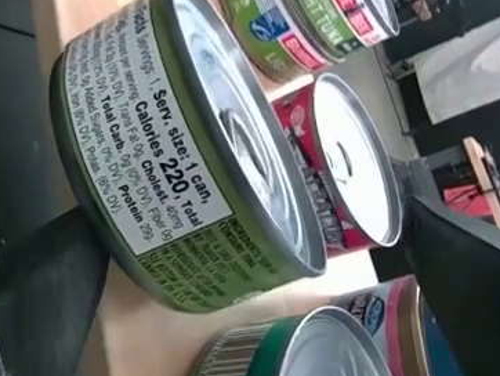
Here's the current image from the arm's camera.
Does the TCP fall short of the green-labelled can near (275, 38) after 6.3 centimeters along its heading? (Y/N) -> Y
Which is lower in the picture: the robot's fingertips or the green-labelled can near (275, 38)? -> the robot's fingertips
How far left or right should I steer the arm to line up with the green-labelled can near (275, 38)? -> 1.3 centimeters right
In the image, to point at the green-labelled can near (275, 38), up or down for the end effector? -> up
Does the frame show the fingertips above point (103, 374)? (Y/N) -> Y
